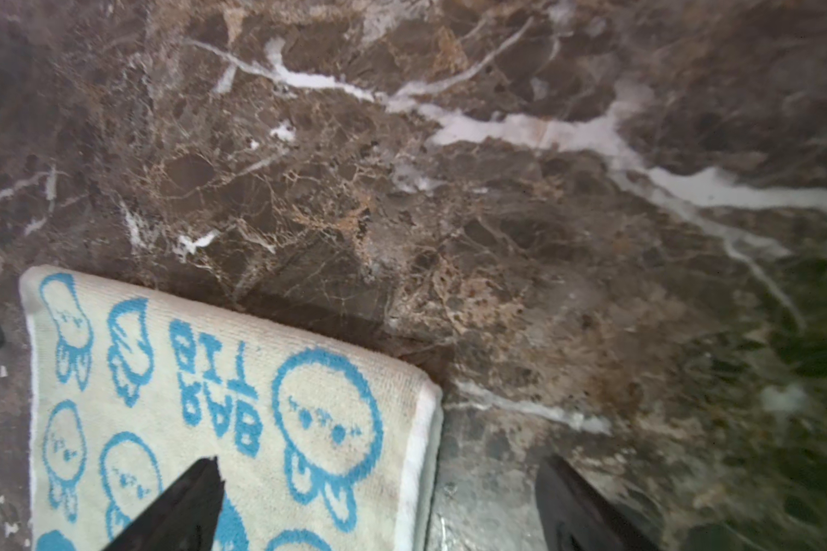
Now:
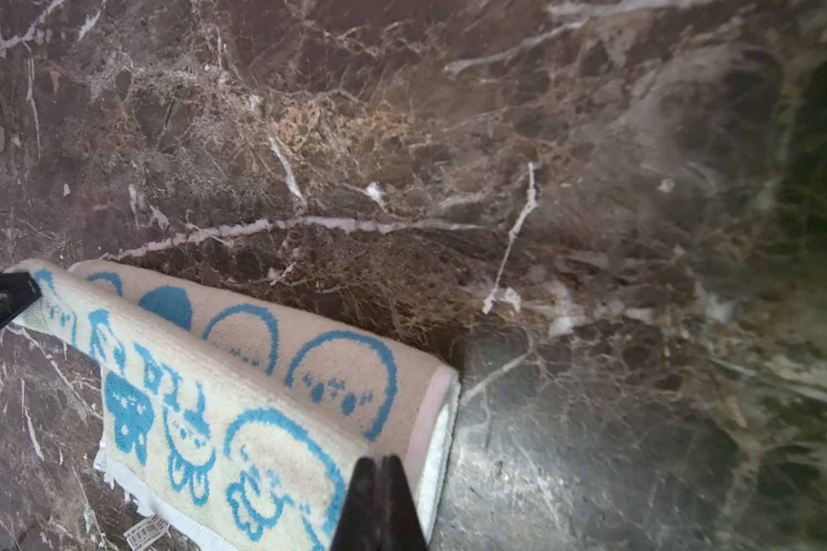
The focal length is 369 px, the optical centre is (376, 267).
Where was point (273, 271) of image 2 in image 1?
hidden
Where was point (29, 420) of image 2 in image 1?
out of view
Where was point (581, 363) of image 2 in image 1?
out of view
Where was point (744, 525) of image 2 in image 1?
out of view
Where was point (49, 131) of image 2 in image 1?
out of view
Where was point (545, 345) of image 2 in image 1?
out of view
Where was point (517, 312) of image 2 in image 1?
out of view
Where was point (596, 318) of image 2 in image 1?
out of view
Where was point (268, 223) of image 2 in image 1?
hidden
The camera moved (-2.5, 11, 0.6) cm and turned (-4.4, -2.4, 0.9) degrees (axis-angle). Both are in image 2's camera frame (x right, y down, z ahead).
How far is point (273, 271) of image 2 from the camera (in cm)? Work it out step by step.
Match in image 1: hidden, so can't triangulate
Depth ≈ 19.5 cm
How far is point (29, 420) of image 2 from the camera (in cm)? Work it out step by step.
Match in image 1: out of view, so can't triangulate
Depth ≈ 35.9 cm
